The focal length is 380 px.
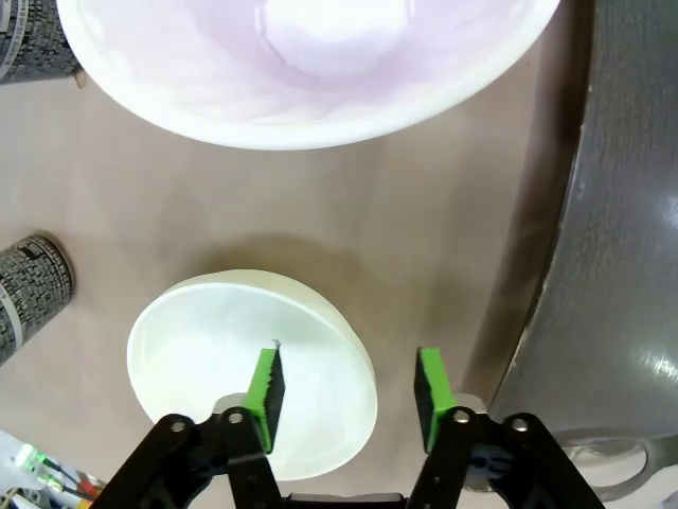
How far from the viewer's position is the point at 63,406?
0.797 ft

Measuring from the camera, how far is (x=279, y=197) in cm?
16.8

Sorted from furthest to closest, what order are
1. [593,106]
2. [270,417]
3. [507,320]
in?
[507,320] > [593,106] > [270,417]

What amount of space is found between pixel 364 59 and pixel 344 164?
0.05 metres

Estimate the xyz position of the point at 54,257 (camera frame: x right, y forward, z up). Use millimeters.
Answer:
(-165, 176, 3)

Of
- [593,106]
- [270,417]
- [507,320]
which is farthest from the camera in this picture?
[507,320]

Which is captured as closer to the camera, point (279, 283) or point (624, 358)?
point (279, 283)

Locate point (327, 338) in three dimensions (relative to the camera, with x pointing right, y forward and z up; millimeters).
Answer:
(-7, 157, -31)

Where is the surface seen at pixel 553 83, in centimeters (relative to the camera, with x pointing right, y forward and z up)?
(9.2, 13.9, 7.9)

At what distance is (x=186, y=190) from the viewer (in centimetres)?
16.9

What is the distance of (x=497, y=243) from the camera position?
0.17m

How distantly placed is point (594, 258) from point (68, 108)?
283 millimetres

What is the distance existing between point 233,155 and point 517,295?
0.15m

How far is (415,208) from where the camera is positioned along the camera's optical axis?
0.17 m

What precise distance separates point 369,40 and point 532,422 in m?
0.15

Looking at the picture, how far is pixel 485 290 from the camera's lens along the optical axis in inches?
7.06

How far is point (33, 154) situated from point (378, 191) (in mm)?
196

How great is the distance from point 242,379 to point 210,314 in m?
0.04

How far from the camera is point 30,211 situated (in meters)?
0.18

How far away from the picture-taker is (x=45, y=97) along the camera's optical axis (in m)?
0.15

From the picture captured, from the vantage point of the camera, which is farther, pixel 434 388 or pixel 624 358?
pixel 624 358

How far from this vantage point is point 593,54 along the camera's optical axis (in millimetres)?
129
